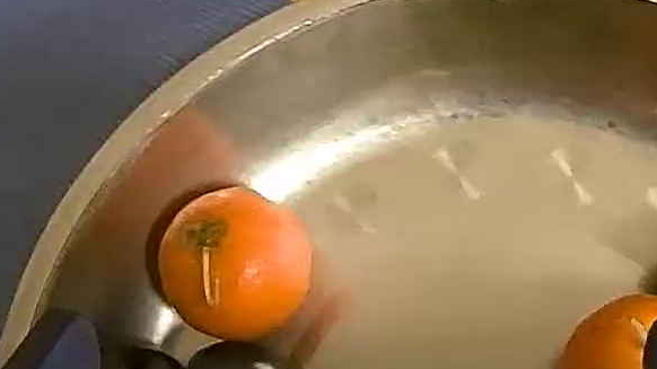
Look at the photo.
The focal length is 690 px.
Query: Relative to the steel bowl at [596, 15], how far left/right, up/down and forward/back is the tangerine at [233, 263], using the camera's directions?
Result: 8.6 cm to the left, 5.7 cm down, 1.9 cm back
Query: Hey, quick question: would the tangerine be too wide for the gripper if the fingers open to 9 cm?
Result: no
